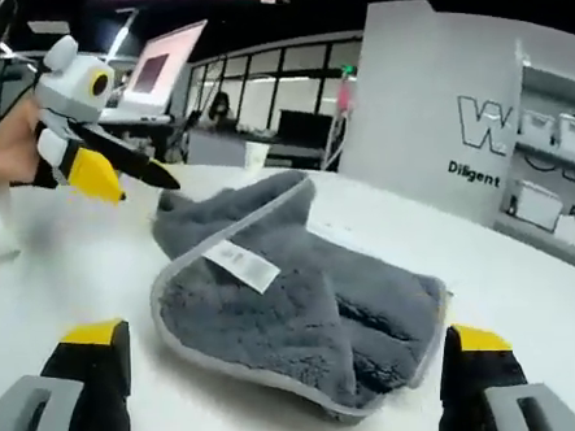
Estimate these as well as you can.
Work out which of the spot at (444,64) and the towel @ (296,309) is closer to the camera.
The towel @ (296,309).
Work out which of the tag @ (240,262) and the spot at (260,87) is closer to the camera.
The tag @ (240,262).
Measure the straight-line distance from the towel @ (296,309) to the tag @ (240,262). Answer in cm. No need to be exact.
6 centimeters.
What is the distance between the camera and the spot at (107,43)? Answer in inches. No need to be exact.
151 inches.
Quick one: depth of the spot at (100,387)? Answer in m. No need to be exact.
0.05 meters.
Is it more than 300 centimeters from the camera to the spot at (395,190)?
Nope.
